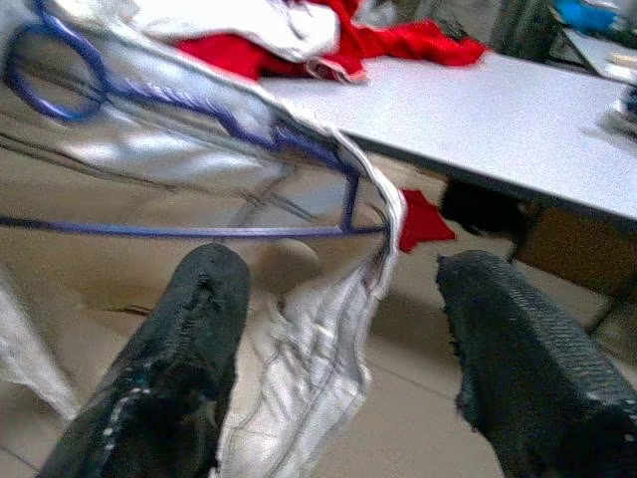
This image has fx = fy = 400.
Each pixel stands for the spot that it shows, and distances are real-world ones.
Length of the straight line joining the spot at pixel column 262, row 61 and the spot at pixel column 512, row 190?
14 inches
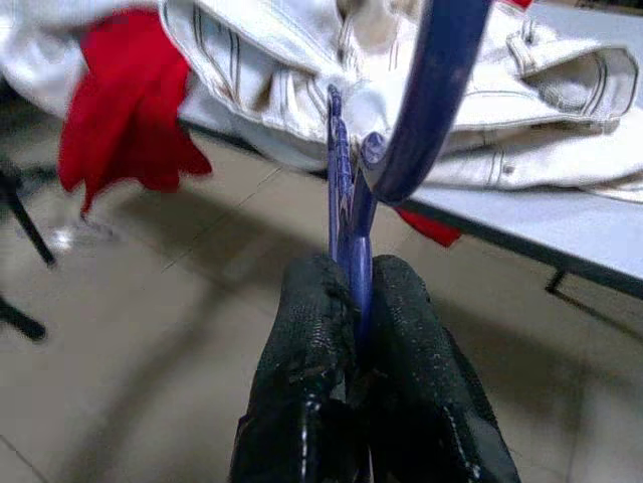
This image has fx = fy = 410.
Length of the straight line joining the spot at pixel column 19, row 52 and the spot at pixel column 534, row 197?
21 inches
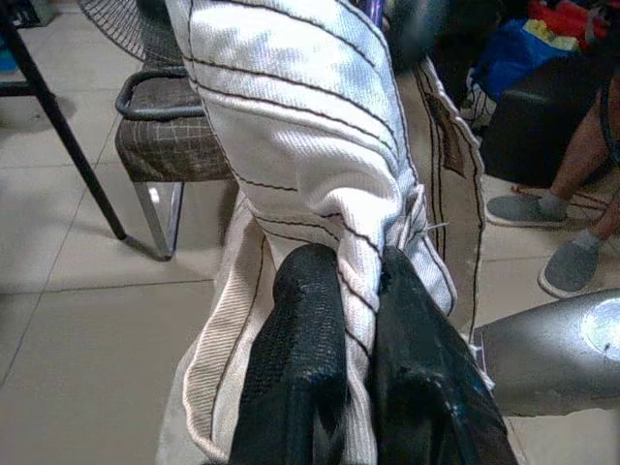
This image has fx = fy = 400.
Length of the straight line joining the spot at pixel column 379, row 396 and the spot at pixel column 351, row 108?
2 inches
